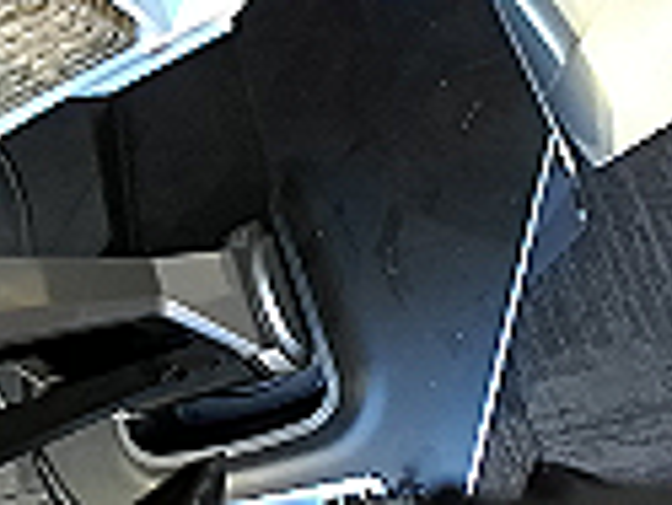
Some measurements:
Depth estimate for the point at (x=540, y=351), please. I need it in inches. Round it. Roughly 25 inches
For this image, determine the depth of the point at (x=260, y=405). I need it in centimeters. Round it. Roughly 44 centimeters
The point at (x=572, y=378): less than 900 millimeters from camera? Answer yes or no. Yes
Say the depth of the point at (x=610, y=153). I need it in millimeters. Roughly 519 millimeters
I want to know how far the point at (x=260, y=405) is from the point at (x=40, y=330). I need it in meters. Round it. Roughly 0.29 meters
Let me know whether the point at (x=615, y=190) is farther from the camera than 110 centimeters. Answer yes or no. No
